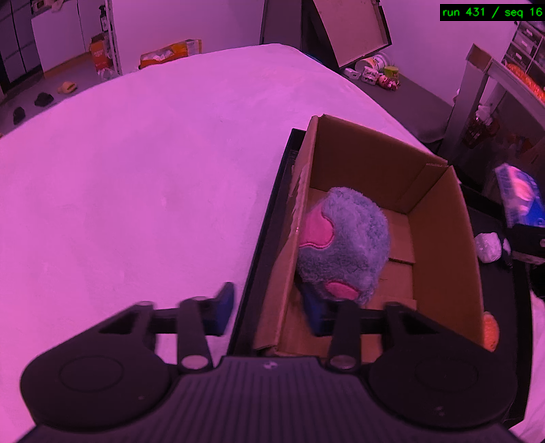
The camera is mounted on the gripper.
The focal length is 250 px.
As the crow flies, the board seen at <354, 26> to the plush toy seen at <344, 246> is 76.5 centimeters.
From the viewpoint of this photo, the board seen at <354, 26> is 55.9 centimeters away.
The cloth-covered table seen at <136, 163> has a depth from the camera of 29.4 centimeters.
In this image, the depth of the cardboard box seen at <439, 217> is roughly 21.5 centimeters.
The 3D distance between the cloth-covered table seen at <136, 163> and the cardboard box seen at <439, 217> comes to 36.5 centimeters.
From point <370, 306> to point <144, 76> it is 59.4 centimeters.
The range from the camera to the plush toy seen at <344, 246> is 16.8 centimeters.
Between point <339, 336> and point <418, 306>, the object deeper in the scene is point <418, 306>.
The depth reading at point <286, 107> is 39.5 centimeters.
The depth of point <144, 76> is 43.8 centimeters.
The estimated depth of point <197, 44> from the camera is 111.6 centimeters.
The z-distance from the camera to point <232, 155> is 31.6 centimeters.
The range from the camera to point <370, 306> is 21.2 centimeters.
